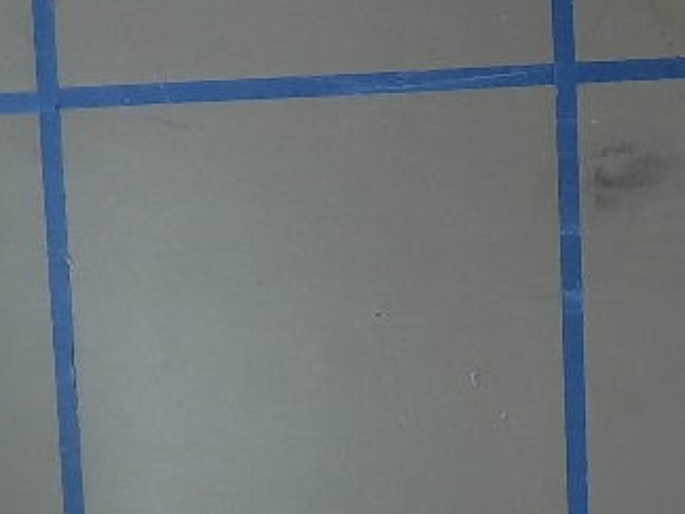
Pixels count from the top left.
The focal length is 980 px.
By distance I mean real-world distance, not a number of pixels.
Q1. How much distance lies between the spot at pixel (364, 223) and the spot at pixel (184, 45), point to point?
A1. 117 mm

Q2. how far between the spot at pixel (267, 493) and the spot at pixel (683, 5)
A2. 302 mm

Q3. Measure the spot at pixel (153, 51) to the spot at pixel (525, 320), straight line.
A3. 214 mm

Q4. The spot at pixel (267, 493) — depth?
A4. 480 mm

